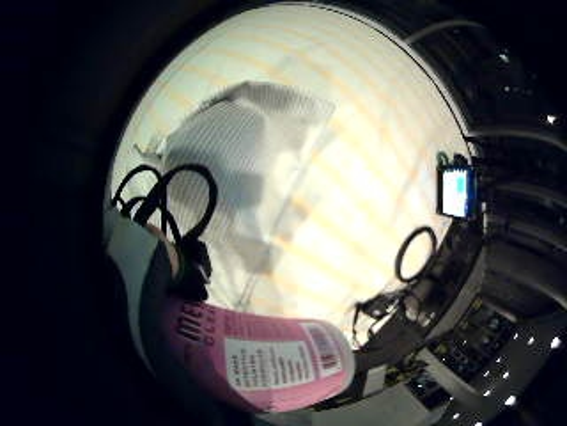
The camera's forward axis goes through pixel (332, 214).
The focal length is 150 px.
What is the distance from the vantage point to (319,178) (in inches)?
8.04

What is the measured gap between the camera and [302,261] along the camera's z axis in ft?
0.729

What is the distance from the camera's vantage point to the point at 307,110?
0.171m

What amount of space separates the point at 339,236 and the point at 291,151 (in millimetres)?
149

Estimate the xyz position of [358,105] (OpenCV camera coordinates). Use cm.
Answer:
(4.4, -18.4, 19.7)

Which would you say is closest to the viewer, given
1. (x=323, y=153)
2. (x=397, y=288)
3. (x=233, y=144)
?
(x=233, y=144)

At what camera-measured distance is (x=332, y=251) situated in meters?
0.237

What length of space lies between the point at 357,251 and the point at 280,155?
0.654 ft

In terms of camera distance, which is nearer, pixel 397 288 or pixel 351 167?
pixel 351 167

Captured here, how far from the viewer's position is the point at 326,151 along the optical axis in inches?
7.82

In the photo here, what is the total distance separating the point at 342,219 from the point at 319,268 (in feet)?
0.305

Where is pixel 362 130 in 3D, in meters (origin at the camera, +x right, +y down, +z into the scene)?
(0.049, -0.138, 0.210)

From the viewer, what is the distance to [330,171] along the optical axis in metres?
0.207

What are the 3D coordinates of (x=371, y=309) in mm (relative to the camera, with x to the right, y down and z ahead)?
(94, 229, 295)

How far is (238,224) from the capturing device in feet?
0.559

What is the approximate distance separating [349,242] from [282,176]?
5.94 inches

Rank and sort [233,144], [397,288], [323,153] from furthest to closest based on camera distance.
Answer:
[397,288]
[323,153]
[233,144]

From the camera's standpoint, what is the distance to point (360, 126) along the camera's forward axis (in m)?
0.208

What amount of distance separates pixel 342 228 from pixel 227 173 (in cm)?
18.8

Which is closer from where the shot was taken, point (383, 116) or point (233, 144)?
point (233, 144)

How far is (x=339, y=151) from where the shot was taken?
0.672ft

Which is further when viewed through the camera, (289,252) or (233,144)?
(289,252)
